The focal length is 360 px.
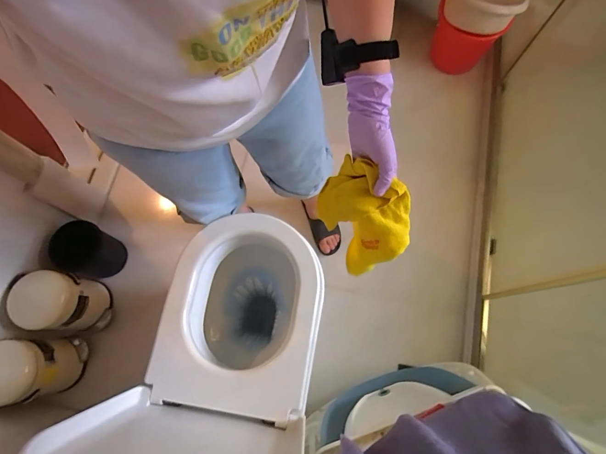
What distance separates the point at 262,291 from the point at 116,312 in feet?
1.911

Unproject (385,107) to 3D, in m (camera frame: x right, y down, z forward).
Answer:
(0.109, -0.158, 0.471)

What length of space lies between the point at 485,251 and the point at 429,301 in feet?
0.816

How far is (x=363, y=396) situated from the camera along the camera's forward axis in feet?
3.198

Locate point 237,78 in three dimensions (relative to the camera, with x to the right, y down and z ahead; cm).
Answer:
(-6.5, -14.7, 35.2)

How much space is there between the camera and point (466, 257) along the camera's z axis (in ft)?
3.997

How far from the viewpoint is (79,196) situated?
1213mm

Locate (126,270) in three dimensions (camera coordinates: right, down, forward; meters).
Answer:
(-0.646, 0.159, 1.301)

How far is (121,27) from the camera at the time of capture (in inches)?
8.28

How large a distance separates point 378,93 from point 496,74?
124.2cm

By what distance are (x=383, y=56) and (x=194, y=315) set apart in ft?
2.140

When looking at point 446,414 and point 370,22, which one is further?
point 446,414

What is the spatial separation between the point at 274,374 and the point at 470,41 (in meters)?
1.315

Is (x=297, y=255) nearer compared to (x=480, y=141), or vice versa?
(x=297, y=255)

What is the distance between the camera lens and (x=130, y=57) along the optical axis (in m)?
0.229

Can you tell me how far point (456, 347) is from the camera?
113.1cm

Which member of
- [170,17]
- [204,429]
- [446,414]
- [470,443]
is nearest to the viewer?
[170,17]

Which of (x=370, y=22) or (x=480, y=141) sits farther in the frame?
(x=480, y=141)

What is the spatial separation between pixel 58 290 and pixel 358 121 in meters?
0.990

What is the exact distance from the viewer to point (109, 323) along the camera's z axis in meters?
1.220

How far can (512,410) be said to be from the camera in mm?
676

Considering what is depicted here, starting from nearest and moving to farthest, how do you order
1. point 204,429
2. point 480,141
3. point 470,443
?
point 470,443 → point 204,429 → point 480,141

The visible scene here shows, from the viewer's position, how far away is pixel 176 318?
0.780m
